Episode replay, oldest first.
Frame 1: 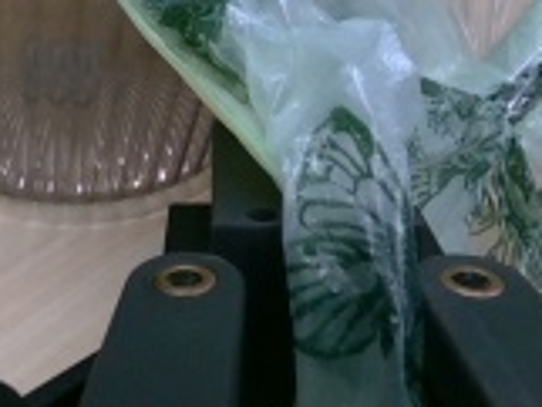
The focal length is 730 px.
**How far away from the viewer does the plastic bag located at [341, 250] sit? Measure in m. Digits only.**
0.083

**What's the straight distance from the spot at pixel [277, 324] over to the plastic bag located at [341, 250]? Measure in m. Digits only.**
0.011

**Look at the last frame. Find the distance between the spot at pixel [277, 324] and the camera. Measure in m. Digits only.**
0.085

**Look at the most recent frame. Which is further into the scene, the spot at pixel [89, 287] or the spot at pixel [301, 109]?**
spot at pixel [89, 287]

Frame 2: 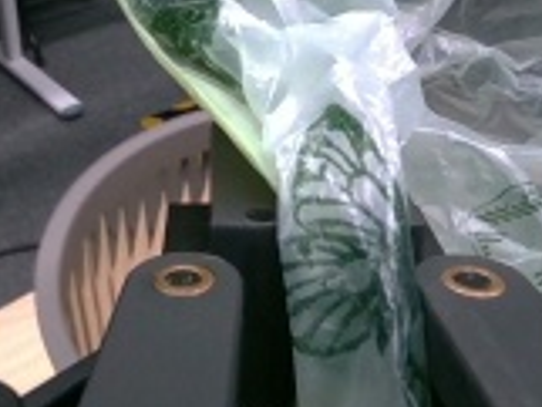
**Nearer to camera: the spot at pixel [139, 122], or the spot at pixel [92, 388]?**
spot at pixel [92, 388]

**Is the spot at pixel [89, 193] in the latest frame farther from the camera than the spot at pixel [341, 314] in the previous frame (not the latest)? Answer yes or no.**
Yes

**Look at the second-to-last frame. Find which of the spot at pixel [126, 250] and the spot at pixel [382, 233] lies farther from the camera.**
spot at pixel [126, 250]

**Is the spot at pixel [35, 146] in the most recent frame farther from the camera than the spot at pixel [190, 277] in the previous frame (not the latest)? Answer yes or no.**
Yes

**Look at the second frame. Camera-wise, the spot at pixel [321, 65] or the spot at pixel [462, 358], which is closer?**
spot at pixel [462, 358]

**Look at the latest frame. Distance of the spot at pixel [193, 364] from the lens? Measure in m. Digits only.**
0.063

